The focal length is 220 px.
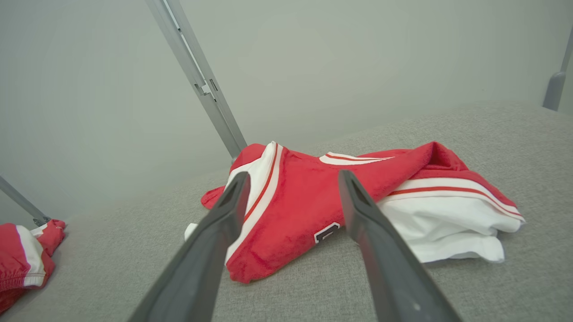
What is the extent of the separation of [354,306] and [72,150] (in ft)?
3.419

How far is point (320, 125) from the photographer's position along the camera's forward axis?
2.274 ft

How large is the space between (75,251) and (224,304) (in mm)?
338

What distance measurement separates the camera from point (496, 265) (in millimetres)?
160

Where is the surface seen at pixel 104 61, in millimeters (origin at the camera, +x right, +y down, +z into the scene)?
(-523, -283, 613)

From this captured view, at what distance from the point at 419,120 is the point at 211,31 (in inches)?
21.09

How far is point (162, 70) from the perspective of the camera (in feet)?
2.042

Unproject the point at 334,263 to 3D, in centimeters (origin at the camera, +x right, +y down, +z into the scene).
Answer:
(4.4, 9.5, 20.2)

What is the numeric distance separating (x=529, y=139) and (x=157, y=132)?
2.851ft

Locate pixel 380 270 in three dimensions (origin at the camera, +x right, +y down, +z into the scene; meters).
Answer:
(0.028, 0.033, 0.066)

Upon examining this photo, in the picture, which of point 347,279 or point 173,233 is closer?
point 347,279

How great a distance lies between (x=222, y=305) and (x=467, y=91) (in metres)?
0.792

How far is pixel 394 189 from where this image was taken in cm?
19.2

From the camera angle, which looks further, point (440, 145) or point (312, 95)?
point (312, 95)

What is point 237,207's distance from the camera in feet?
0.286

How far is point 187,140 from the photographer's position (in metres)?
0.741

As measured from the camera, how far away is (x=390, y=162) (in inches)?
8.05

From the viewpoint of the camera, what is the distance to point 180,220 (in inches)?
13.06

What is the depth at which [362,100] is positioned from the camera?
2.122 feet

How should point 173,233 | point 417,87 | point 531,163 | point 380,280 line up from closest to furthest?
point 380,280
point 531,163
point 173,233
point 417,87

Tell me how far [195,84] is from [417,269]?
701mm

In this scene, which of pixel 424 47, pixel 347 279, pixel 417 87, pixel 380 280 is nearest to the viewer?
pixel 380 280
